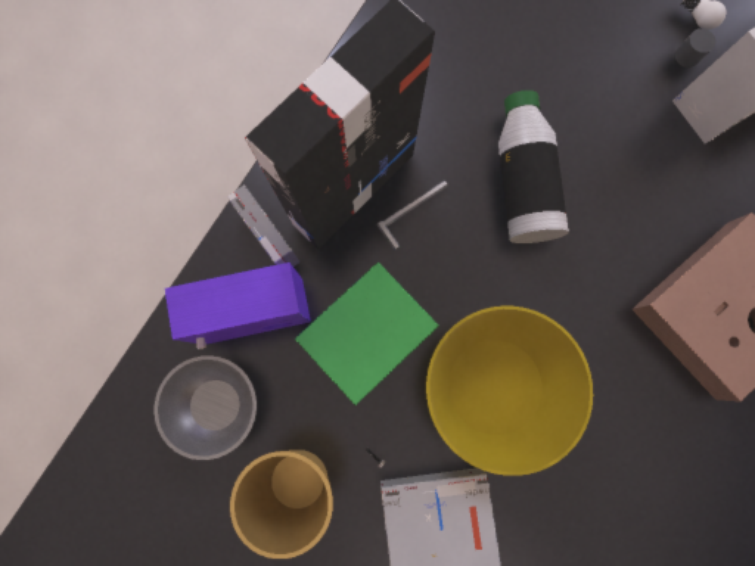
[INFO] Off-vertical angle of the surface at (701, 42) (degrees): 89
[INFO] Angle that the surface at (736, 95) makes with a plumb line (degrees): 0
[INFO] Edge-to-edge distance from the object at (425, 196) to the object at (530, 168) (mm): 49
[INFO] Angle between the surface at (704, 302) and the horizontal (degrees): 0
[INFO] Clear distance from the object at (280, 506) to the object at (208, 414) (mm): 25
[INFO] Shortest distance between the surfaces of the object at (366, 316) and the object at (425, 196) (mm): 22
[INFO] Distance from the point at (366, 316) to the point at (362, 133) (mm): 160
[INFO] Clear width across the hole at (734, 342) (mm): 9
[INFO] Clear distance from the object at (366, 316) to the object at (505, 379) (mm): 14
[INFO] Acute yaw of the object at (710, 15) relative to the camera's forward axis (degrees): 55
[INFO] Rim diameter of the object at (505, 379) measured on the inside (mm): 123
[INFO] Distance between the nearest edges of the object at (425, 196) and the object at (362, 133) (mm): 22
